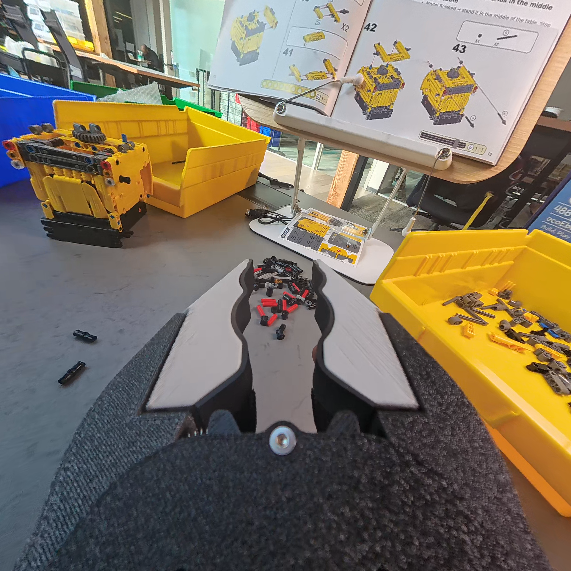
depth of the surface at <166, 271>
The distance between the lens and the surface at <166, 271> is 27.0 cm.
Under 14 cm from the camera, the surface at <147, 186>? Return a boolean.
false
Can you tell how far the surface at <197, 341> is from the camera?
The estimated depth of the surface at <197, 341> from the camera is 8.1 cm.
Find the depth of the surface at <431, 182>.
From the lens, the surface at <431, 182> is about 211.6 cm away.
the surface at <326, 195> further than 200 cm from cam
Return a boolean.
true
